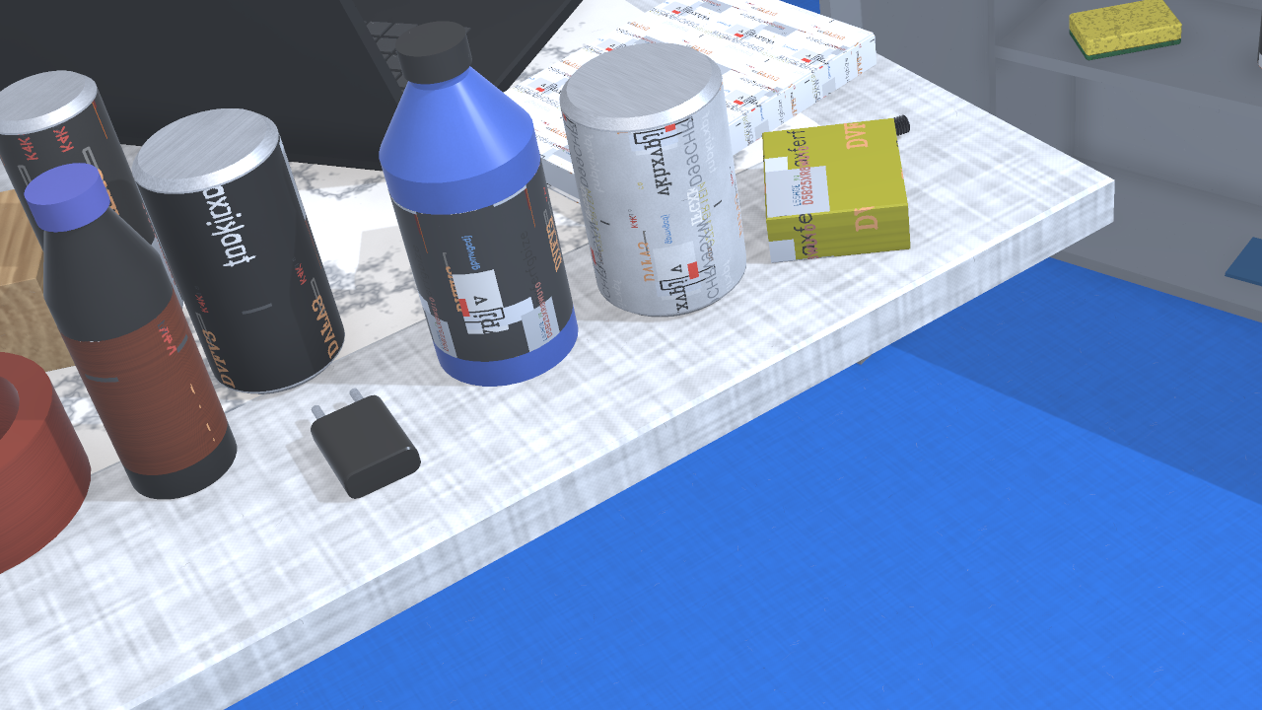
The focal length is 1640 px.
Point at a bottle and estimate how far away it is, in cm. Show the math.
Pixel: (475, 216)
Edges: (423, 25), (524, 379)
Span in the image = √((524 - 423)² + (379 - 25)²) = 368 px
True span ≈ 16.8 cm
Depth = focal length × true span / span in the image = 1640 × 16.8 / 368 = 74.9 cm
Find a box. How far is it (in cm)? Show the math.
Pixel: (834, 191)
Edges: (765, 197), (903, 183)
Span in the image = √((903 - 765)² + (197 - 183)²) = 139 px
True span ≈ 6.6 cm
Depth = focal length × true span / span in the image = 1640 × 6.6 / 139 = 77.9 cm
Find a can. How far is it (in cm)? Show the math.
Pixel: (656, 177)
Edges: (632, 46), (685, 313)
Span in the image = √((685 - 632)² + (313 - 46)²) = 272 px
True span ≈ 12.6 cm
Depth = focal length × true span / span in the image = 1640 × 12.6 / 272 = 76.0 cm
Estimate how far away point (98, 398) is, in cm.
69.8
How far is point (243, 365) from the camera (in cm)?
76.2
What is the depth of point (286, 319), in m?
0.75
